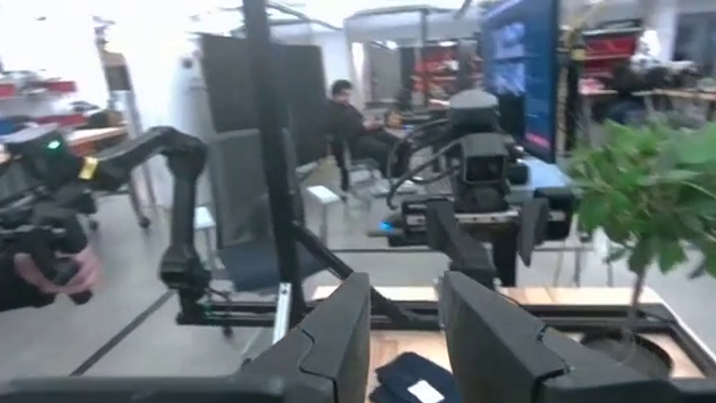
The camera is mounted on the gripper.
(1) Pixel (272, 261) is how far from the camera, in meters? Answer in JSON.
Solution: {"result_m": 2.09}
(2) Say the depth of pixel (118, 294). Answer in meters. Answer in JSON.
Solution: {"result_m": 2.91}
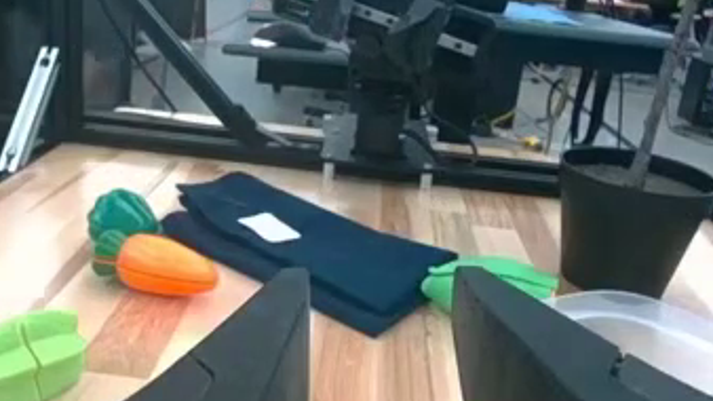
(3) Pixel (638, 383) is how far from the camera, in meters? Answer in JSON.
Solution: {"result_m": 0.07}
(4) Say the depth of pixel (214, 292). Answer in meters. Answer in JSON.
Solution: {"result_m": 0.49}
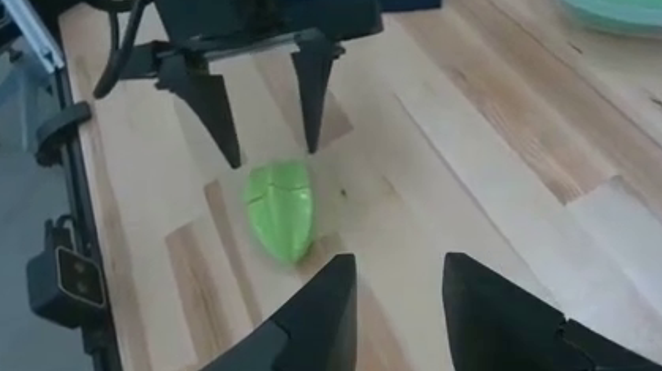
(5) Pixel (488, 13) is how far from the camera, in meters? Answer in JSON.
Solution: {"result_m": 0.44}
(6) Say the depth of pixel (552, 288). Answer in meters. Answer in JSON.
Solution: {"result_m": 0.31}
